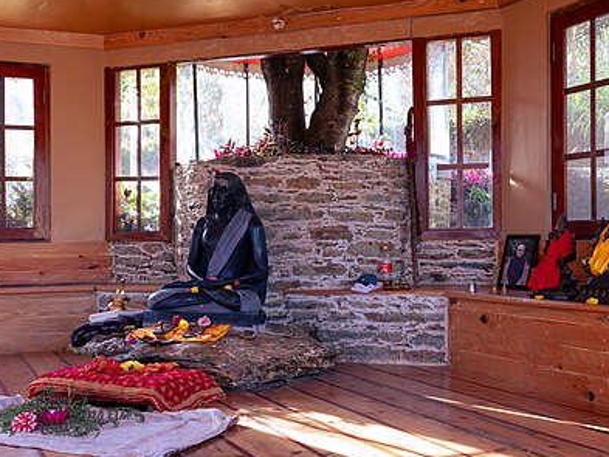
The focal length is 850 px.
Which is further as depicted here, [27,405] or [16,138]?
[16,138]

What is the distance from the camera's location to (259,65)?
11.7 m

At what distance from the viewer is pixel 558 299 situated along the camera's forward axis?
6024mm

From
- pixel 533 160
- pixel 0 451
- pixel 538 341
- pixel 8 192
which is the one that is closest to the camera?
pixel 0 451

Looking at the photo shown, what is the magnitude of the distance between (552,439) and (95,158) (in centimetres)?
584

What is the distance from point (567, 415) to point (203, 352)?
2571 mm

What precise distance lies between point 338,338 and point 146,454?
340 cm

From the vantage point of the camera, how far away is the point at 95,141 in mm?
8881

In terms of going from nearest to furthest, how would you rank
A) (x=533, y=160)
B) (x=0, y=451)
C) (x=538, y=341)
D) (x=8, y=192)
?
(x=0, y=451) < (x=538, y=341) < (x=533, y=160) < (x=8, y=192)

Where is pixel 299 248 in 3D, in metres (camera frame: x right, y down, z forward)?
(-0.04, 0.19, 7.89)

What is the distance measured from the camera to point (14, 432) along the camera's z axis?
15.3 ft

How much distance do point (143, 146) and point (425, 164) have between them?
2.99m

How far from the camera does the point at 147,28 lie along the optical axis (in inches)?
344

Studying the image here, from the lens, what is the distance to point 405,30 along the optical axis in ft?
25.9

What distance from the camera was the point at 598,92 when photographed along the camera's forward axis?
21.7 ft

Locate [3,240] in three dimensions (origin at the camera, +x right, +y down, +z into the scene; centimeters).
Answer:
(-304, 13, 853)

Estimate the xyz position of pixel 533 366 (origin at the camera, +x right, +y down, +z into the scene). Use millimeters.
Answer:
(1617, 975, 6004)

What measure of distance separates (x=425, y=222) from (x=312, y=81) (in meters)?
5.01

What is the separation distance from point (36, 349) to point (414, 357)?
3600mm

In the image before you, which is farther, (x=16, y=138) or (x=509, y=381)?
(x=16, y=138)

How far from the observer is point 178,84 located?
898 centimetres

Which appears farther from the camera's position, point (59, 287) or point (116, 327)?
point (59, 287)

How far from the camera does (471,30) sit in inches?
302
